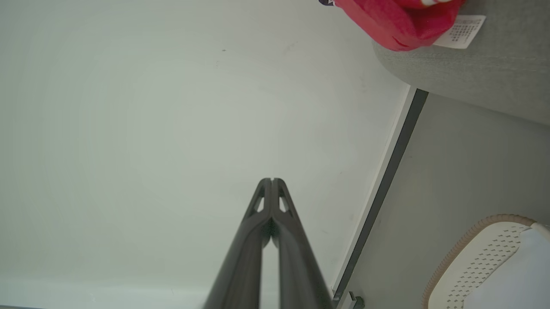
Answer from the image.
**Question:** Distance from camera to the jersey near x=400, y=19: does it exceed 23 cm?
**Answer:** no

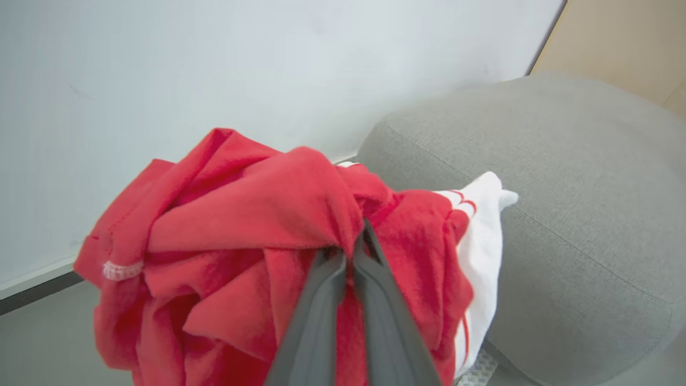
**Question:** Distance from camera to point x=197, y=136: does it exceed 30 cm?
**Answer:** yes

